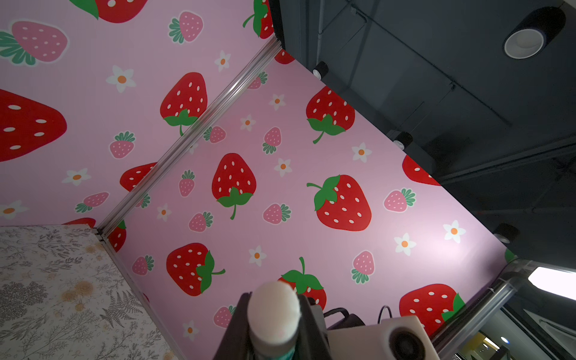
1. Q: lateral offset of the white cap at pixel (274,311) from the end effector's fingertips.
0.2 cm left.
